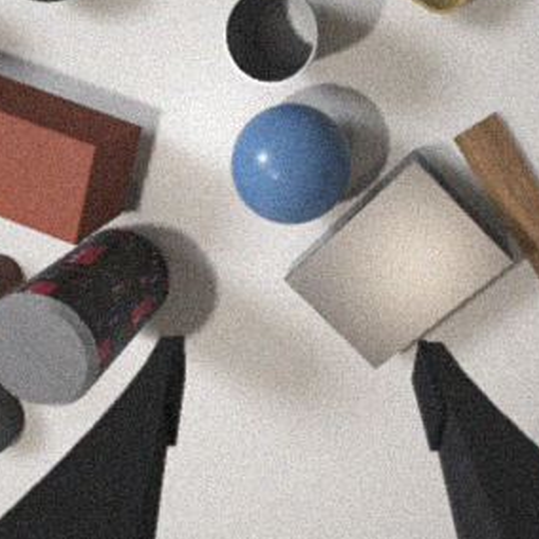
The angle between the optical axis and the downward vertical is 23°.
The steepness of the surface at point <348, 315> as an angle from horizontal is 0°.
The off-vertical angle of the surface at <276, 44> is 89°.
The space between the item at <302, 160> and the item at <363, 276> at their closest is 1.1 cm.
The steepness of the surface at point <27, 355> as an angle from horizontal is 0°.
